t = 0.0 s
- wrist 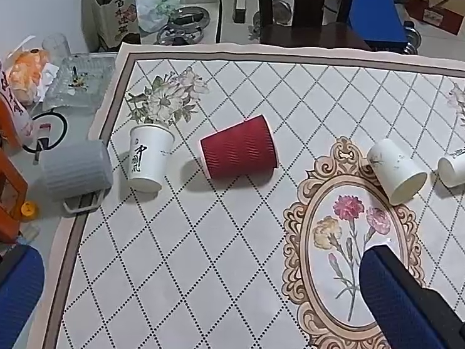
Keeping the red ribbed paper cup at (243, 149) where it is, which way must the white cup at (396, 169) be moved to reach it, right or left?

Left.

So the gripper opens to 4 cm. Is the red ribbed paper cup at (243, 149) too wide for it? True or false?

True.

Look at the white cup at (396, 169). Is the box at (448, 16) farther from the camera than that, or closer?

Farther.

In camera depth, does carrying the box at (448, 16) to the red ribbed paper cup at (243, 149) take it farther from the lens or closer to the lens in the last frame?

Closer.

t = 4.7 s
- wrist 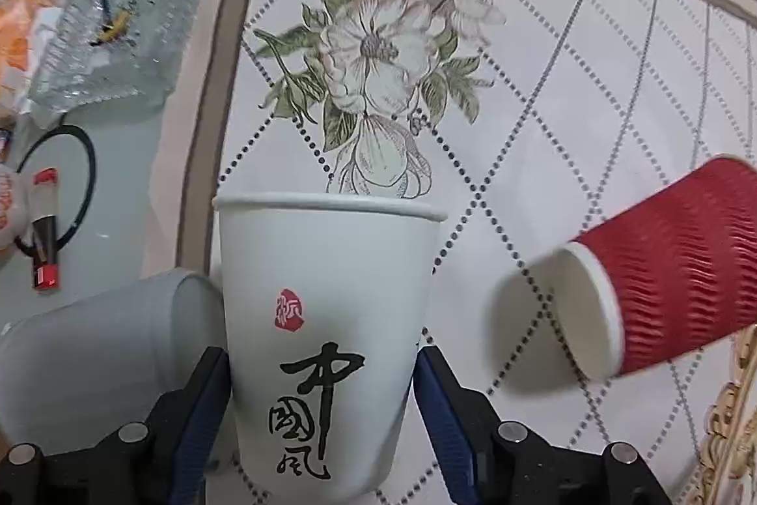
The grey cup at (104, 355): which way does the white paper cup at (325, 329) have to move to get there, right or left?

Left.

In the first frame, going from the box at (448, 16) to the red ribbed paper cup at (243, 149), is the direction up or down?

Down.

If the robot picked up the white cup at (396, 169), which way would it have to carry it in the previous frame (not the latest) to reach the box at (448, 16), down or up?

Up.

